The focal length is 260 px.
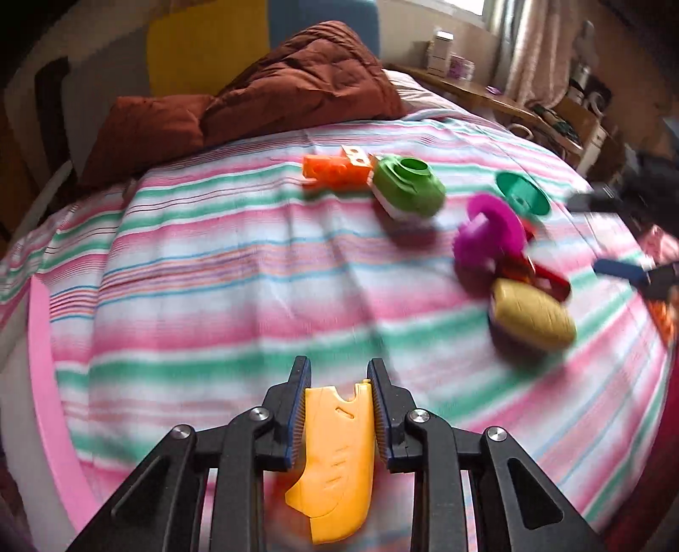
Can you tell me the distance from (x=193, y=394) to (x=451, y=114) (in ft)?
1.805

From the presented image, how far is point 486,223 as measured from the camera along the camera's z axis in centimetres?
15.3

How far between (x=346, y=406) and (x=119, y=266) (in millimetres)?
192

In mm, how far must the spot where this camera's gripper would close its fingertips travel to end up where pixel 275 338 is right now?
34

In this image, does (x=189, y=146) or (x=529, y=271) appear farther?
(x=189, y=146)

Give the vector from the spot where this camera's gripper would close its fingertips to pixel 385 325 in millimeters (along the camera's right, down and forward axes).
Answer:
(27, -19, 10)

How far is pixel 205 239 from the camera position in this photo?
0.169m

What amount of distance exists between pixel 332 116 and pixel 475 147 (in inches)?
8.28

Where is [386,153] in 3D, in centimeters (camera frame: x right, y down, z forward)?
(5.5, -16.0, 25.6)

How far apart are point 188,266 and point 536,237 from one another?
1.007ft

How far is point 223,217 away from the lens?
0.184m

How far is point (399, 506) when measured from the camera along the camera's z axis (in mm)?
86

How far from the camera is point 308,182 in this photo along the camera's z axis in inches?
8.34

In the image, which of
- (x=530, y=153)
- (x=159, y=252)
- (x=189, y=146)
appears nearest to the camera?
(x=159, y=252)

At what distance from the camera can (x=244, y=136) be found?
0.258 meters

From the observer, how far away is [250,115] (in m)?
0.238

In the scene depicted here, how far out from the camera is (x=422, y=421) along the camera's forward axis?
72 mm

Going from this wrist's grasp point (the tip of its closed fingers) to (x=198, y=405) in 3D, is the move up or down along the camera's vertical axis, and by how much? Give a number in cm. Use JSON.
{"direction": "down", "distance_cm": 1.9}

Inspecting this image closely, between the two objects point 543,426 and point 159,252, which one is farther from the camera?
point 159,252

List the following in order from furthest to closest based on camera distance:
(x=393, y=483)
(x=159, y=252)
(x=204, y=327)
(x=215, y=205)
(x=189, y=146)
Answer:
(x=189, y=146) → (x=215, y=205) → (x=159, y=252) → (x=204, y=327) → (x=393, y=483)

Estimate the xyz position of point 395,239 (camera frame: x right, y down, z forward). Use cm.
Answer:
(4.2, -4.1, 18.1)

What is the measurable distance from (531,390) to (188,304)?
216mm

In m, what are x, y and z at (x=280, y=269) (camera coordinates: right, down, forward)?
(-0.035, -0.017, 0.158)

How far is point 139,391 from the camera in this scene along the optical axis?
0.330 ft

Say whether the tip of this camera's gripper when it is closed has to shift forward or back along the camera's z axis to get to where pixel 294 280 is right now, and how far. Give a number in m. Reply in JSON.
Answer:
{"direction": "forward", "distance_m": 0.023}

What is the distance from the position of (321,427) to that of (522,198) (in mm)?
247
